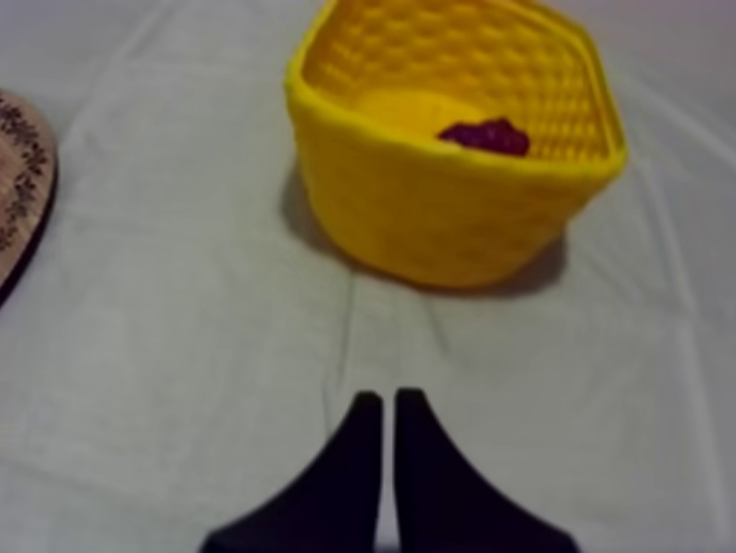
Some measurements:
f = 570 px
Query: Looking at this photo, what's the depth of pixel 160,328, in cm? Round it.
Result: Pixel 160,328 sits about 29 cm away.
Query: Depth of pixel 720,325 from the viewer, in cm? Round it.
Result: Looks like 34 cm.
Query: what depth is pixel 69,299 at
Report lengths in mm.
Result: About 289 mm from the camera.
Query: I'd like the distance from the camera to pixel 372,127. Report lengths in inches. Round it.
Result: 9 in or so.
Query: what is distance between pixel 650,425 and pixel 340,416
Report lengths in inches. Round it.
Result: I get 7 in.
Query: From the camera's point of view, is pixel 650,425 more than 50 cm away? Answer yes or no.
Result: No.
